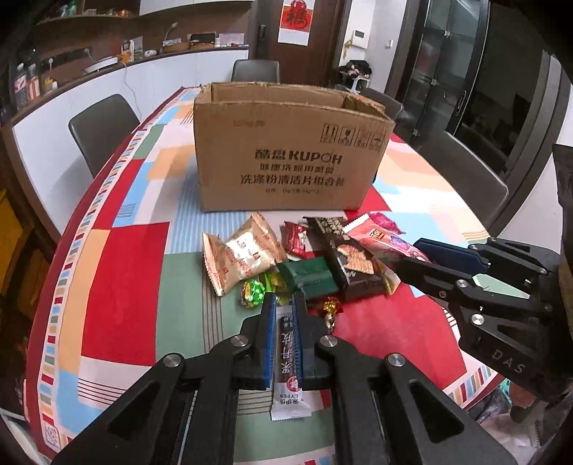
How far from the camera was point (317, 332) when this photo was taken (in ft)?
0.289

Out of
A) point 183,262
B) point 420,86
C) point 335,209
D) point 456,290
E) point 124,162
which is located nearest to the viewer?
point 456,290

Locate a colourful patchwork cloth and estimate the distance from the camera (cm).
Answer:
[122,272], 21.0 cm

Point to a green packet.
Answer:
(312, 277)

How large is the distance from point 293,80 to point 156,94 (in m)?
1.479

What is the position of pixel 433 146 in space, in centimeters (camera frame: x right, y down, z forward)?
(54.3, -35.3, 60.8)

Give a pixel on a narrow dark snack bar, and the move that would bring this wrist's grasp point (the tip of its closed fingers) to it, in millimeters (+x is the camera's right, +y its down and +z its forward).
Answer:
(288,361), offset (4, 66, 38)

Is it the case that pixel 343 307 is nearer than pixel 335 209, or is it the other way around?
pixel 343 307

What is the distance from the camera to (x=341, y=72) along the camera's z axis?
5.726 ft

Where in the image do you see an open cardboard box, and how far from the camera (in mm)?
(290, 157), 239 mm

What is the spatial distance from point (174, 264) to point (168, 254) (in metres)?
0.018

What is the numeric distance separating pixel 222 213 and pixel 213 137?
112mm

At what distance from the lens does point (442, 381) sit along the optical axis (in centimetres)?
16.5

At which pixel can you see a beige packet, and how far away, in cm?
(240, 258), 21.2 cm

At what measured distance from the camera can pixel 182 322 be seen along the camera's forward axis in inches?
7.49

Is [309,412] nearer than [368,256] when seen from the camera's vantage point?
Yes

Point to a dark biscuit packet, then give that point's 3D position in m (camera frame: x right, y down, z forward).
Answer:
(353, 261), at (0.078, 0.020, 0.239)

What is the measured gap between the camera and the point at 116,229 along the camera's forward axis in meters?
0.248

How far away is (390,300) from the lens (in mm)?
233

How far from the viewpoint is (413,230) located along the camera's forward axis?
1.055 ft

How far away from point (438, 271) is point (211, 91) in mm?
362

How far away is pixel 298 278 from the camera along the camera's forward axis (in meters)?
0.211

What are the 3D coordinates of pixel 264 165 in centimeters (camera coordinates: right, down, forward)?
(-2.2, -9.0, 24.2)
